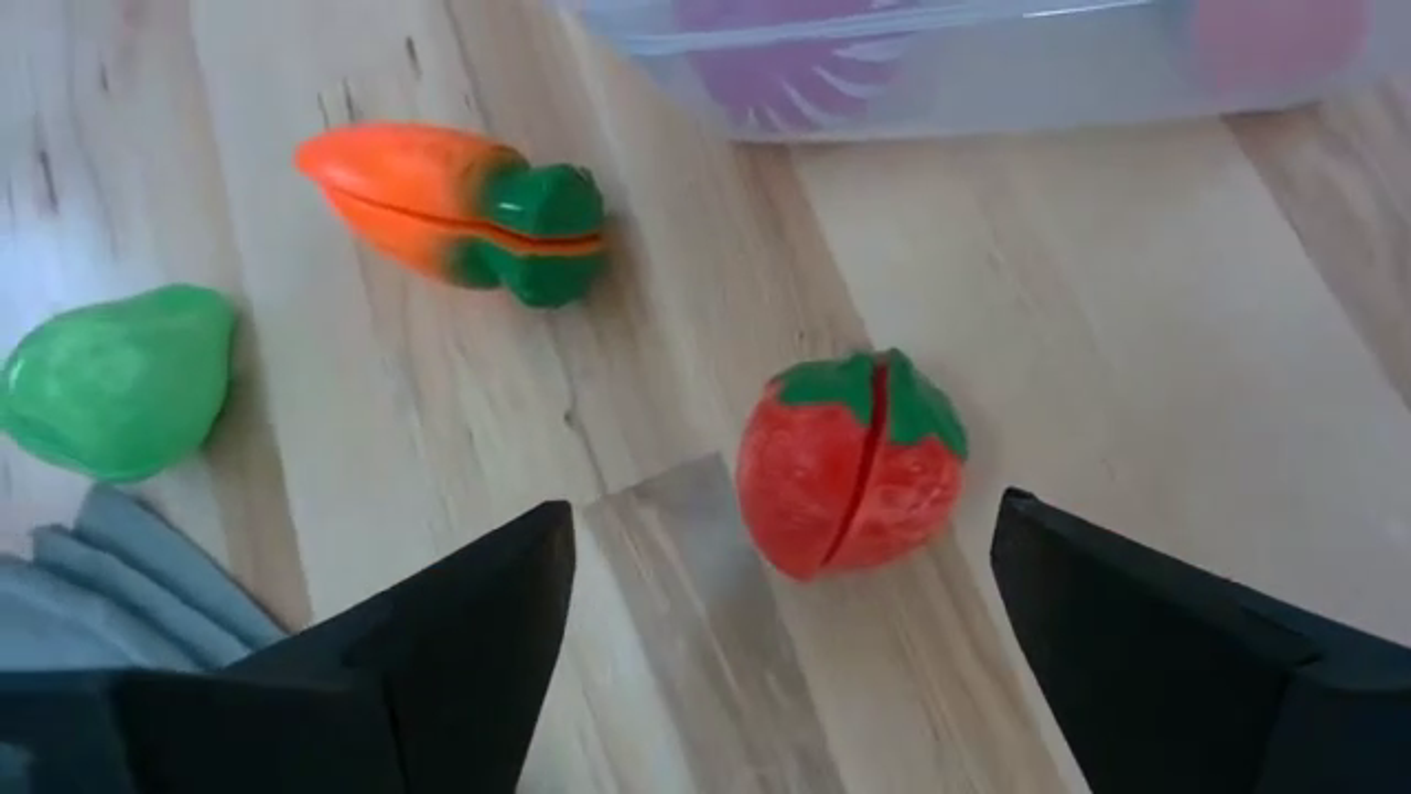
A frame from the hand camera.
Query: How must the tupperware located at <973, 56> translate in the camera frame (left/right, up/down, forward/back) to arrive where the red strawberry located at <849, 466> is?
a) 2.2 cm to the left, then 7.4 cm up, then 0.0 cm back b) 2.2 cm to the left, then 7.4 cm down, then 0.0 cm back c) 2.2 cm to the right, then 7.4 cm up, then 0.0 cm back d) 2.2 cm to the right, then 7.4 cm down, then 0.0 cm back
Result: b
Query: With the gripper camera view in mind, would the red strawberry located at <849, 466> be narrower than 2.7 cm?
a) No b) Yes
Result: a
